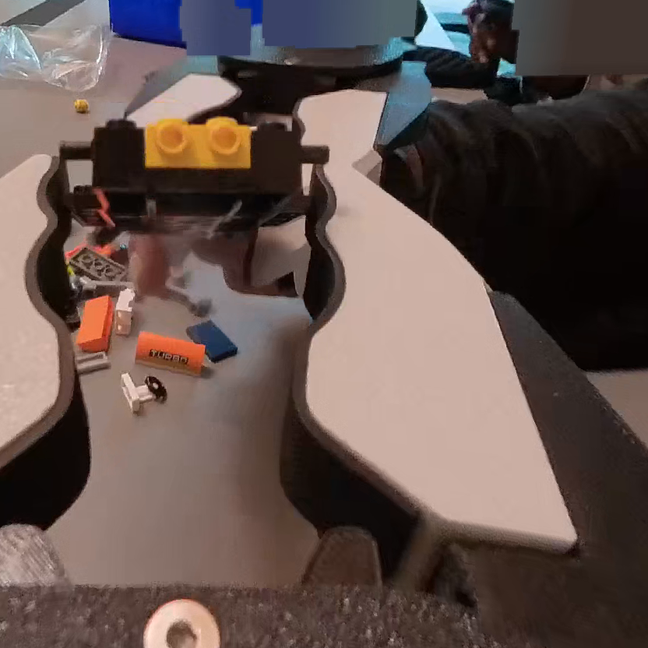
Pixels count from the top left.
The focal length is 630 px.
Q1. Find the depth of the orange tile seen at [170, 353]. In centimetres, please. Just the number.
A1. 29.6

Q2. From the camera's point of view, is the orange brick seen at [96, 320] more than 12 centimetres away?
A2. yes

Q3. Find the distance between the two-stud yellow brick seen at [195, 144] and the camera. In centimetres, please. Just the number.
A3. 9.2

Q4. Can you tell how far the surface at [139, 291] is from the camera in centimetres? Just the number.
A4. 33.4

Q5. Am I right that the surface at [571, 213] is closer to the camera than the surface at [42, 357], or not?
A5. no

